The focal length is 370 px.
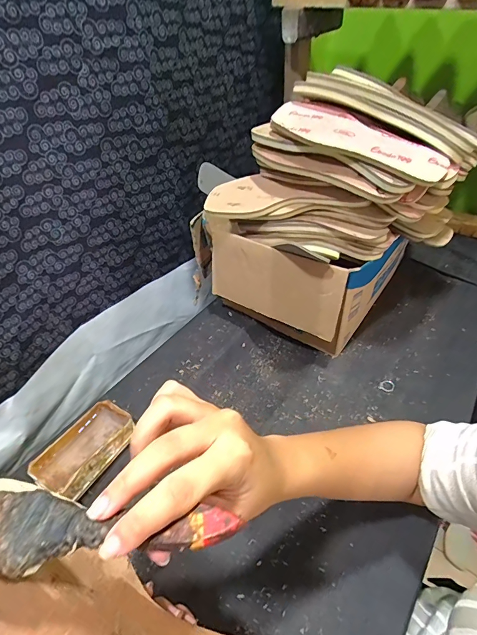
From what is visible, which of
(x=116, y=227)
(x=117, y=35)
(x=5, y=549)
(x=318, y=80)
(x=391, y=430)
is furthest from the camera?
(x=116, y=227)

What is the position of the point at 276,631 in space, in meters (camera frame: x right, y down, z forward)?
(0.038, 0.309, 0.365)

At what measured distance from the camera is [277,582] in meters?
0.394

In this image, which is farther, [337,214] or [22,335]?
[22,335]

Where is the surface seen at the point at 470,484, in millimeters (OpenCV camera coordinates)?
(189, 137, 303)

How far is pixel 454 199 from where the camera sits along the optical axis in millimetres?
880

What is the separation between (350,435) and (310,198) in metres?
0.334

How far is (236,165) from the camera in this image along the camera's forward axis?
90.4 centimetres

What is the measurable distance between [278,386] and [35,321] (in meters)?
0.429

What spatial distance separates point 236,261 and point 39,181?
1.065 feet

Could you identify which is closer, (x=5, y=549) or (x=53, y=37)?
(x=5, y=549)

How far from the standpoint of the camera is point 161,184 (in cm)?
73.9

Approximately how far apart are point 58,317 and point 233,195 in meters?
0.395

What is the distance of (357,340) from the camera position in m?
0.628

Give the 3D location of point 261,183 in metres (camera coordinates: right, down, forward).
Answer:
(0.035, -0.208, 0.574)

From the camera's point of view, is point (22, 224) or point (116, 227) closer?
point (22, 224)

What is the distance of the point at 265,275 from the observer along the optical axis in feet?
1.855

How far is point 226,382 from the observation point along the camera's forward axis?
610 millimetres

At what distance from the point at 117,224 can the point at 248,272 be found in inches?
11.56

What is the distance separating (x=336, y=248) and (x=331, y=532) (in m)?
0.359

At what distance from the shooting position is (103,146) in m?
0.623

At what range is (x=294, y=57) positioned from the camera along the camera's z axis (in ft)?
2.654

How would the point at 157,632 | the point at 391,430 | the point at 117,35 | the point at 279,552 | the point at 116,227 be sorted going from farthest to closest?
the point at 116,227
the point at 117,35
the point at 279,552
the point at 391,430
the point at 157,632
